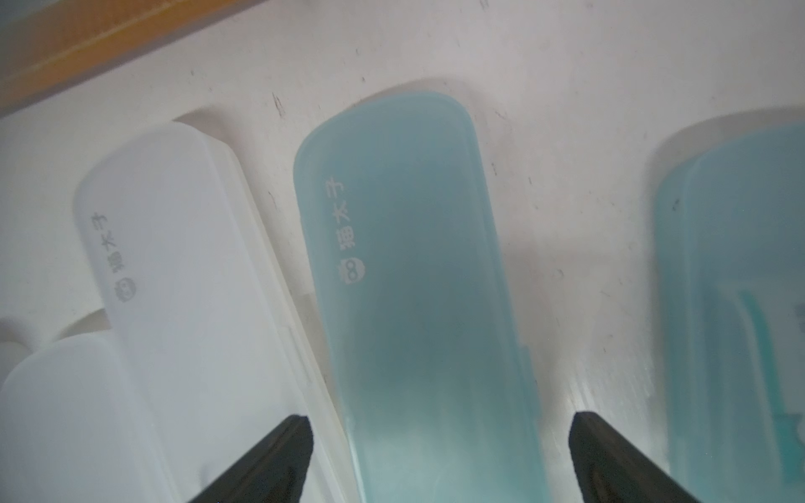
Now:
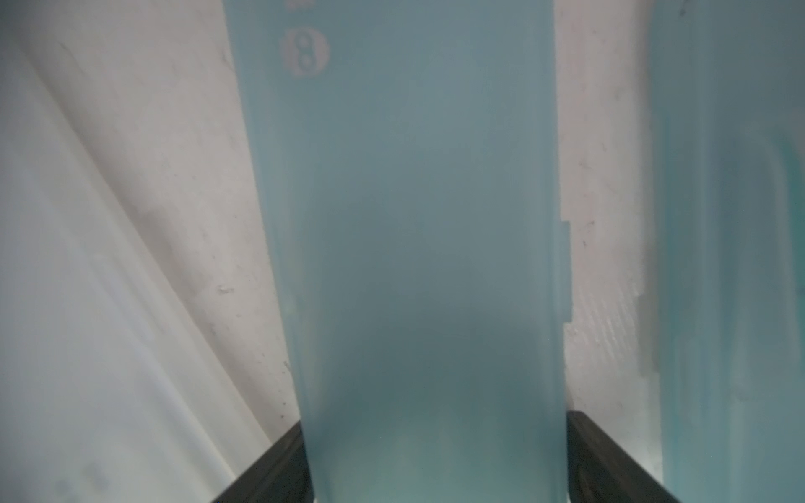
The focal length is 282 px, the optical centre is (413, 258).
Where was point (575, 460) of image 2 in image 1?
on the gripper
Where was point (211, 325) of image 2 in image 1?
[322, 375]
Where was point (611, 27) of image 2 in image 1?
[624, 203]
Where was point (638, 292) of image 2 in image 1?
[649, 393]
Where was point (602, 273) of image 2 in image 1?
[619, 375]
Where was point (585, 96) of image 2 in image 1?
[605, 245]
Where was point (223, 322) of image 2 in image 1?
[330, 374]
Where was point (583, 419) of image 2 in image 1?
on the gripper
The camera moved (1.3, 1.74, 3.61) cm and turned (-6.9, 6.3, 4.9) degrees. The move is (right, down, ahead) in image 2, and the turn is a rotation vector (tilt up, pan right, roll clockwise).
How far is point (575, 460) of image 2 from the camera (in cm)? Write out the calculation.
Match in image 1: it moves with the camera, so can't triangulate
Estimated depth ≈ 7.8 cm
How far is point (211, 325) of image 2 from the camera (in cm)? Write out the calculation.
Match in image 1: (322, 375)
Lens distortion: small
Corrected for the turn = (322, 375) rotated by (6.9, -6.3, -4.9) degrees = (300, 349)
Parallax in x = 300 - 211 = 89 px
Pixels from centre = 300 - 413 = -113 px
Depth = (focal length × move right - pixels from centre × move ahead) / parallax = (282 × 1.3 - (-113) × 3.61) / 89 = (366.6 - (-407.93)) / 89 = 774.53 / 89 = 8.7 cm
